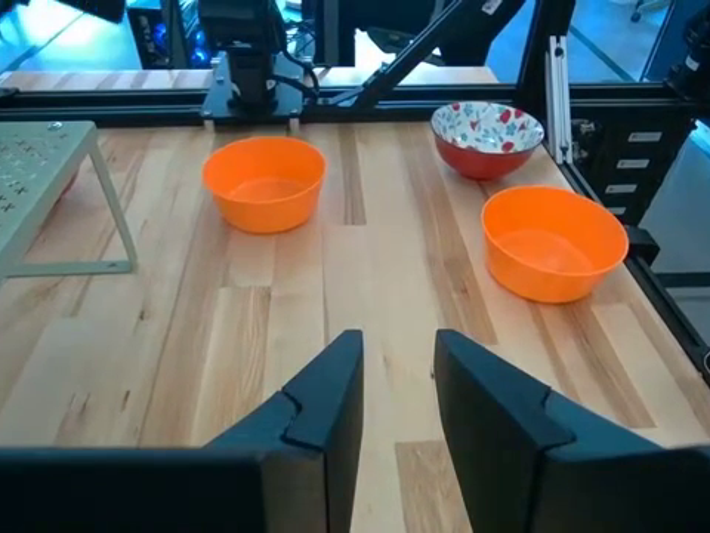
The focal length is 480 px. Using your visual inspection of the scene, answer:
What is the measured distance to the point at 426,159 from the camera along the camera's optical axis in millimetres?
570

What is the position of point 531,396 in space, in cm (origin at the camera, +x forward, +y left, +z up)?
(7.2, -2.7, -2.0)

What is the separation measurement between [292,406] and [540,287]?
1.146ft

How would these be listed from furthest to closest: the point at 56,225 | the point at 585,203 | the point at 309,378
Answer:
1. the point at 56,225
2. the point at 585,203
3. the point at 309,378

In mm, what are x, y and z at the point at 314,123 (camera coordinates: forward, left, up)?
(631, 53, 187)

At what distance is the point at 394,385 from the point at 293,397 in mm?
278

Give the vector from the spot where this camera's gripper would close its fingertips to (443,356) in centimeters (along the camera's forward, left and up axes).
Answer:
(-1.3, -0.7, 0.2)

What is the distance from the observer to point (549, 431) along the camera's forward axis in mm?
62

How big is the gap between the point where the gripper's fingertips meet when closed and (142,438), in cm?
26.4

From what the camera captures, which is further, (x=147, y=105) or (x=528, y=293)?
(x=147, y=105)

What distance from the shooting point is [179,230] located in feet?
1.524

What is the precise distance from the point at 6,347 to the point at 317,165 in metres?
0.304

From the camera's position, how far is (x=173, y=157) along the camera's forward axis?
566mm

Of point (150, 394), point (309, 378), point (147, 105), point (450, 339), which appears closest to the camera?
point (309, 378)

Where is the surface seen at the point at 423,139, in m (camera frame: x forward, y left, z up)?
(0.604, -0.087, 0.159)

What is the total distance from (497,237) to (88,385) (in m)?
0.357

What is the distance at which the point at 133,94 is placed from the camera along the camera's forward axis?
65.5 centimetres

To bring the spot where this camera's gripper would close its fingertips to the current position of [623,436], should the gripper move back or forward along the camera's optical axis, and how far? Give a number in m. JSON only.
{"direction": "back", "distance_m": 0.049}

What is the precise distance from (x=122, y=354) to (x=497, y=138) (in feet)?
1.475

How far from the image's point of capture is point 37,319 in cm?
38.0

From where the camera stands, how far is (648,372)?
34.9cm

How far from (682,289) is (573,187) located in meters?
1.483

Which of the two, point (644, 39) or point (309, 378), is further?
point (644, 39)

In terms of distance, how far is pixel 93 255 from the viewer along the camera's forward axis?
1.432 feet

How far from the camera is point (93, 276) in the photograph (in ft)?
1.371

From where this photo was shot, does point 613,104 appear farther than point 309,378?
Yes

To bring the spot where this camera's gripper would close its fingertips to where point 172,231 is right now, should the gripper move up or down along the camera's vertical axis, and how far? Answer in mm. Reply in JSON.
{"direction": "up", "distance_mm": 54}
